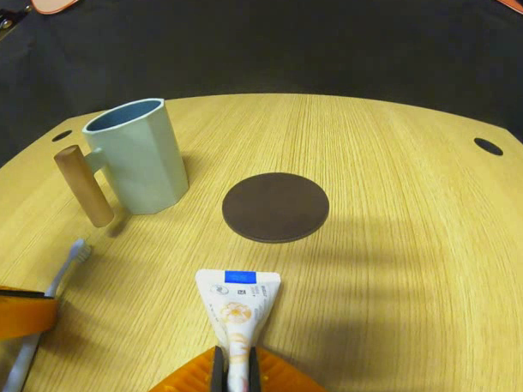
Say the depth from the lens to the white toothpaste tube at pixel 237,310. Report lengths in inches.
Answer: 5.7 inches
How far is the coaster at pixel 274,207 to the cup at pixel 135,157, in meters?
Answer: 0.121 meters
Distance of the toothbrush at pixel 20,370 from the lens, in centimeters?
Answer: 13.5 centimeters
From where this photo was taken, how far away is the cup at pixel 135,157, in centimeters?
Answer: 19.7 centimeters
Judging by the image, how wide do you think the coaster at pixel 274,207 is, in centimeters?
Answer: 8.9 centimeters
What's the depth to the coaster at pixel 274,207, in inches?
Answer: 8.8 inches
